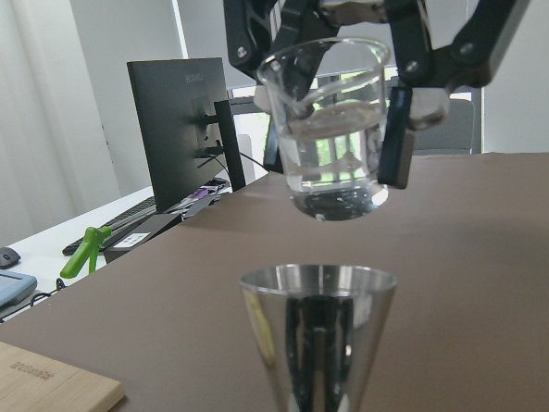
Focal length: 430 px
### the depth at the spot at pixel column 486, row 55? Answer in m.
0.156 metres

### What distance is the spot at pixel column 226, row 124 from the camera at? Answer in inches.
44.9 inches

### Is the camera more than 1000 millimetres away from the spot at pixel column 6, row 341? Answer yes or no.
no

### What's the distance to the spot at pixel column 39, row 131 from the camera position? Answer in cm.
245.1 centimetres

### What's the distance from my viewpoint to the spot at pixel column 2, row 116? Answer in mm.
2443 millimetres

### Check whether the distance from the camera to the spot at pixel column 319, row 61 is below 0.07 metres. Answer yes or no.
no

